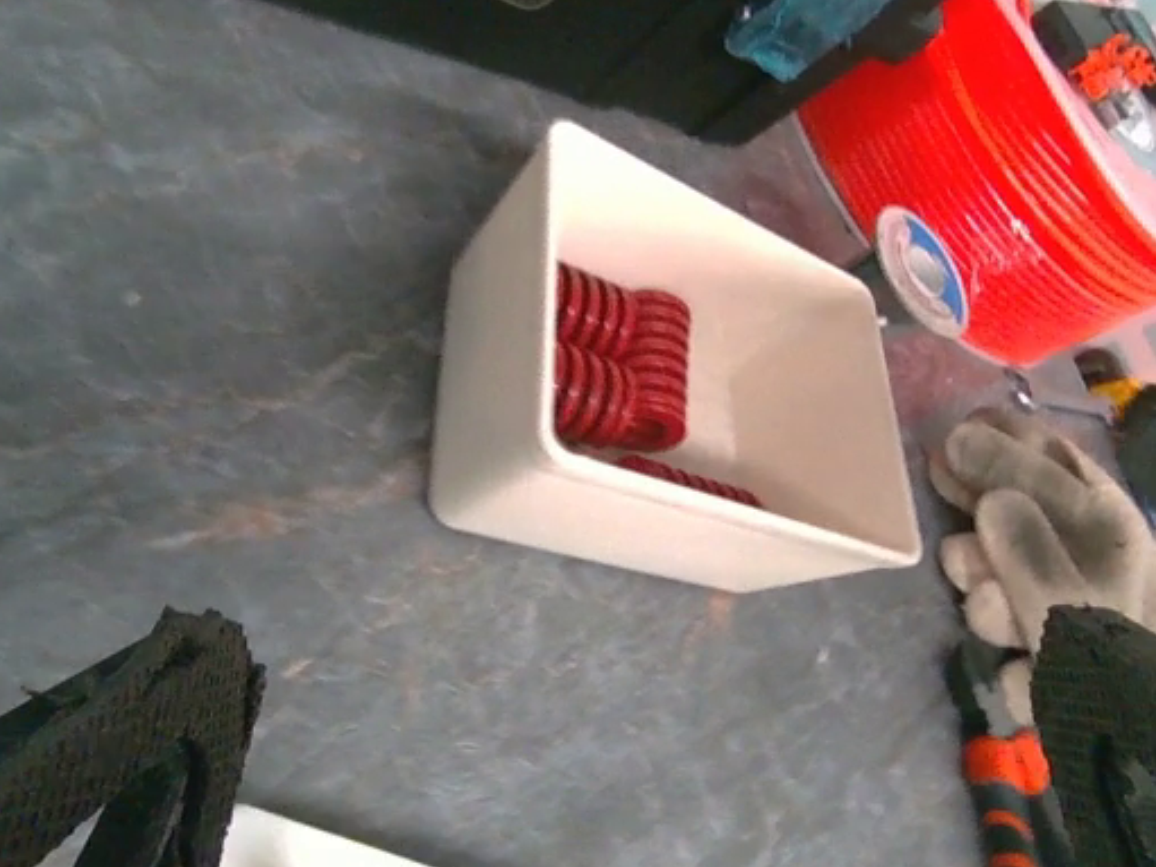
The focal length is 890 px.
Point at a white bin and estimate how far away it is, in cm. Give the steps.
Pixel: (788, 422)
Edge pixels: (449, 311), (894, 414)
Apparent span = √((894 − 449)² + (414 − 311)²) = 457 px
Actual span ≈ 15.5 cm
Depth = focal length × actual span ÷ apparent span = 890 × 15.5 ÷ 457 = 30.2 cm
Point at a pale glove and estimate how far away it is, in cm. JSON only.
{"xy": [1059, 537], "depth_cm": 41.9}
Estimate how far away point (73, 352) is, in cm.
21.8
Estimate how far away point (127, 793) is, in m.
0.080
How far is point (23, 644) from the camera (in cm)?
18.5
